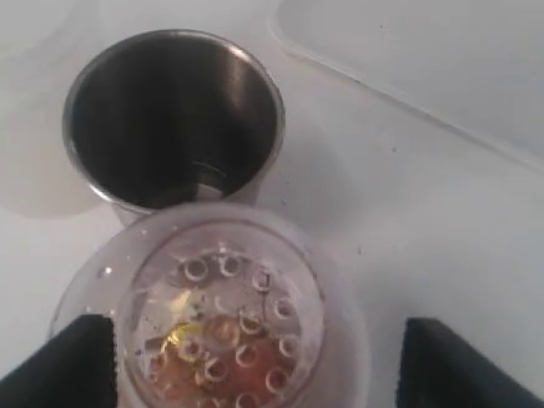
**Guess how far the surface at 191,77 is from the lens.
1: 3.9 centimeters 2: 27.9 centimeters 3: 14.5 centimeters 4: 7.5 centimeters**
2: 27.9 centimeters

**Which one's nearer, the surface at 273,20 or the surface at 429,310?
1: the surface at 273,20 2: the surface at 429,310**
2: the surface at 429,310

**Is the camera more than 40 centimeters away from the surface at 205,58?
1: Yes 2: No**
2: No

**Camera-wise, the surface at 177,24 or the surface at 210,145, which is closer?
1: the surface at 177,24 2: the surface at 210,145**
2: the surface at 210,145

